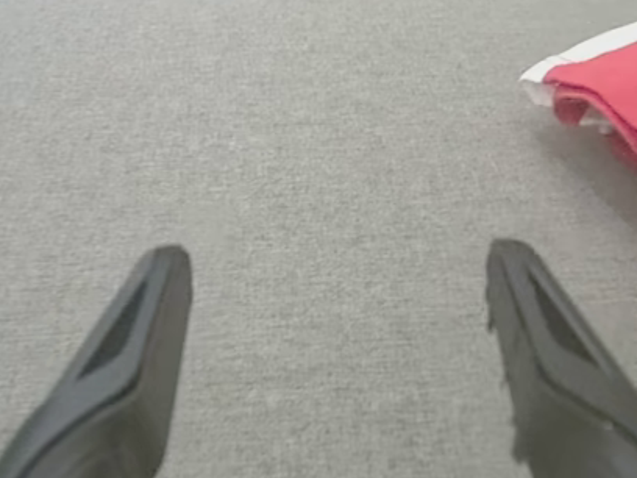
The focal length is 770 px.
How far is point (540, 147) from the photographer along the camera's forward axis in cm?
28.5

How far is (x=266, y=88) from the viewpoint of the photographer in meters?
0.32

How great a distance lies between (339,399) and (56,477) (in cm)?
14.1

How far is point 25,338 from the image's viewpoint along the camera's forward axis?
22.1cm

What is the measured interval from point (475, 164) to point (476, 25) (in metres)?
0.12

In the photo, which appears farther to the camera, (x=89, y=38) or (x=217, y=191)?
(x=89, y=38)

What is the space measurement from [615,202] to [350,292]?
102mm

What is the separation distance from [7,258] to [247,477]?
0.365 ft

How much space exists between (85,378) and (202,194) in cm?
19.0

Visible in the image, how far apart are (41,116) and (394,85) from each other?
14.6 cm

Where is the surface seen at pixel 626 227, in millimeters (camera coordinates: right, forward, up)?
(103, 253, 4)

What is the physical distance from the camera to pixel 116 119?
30.5 centimetres

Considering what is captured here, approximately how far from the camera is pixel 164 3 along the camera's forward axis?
404 millimetres

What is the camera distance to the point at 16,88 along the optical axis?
0.33m

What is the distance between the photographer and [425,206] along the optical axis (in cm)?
26.0

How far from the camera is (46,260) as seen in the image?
24.4 centimetres

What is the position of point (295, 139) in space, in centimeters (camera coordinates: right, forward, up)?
(-0.9, 29.2, 3.8)

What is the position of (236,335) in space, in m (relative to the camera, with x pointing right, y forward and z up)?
(-0.023, 0.221, -0.027)

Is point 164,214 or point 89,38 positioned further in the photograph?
point 89,38

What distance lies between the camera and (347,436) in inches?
7.82
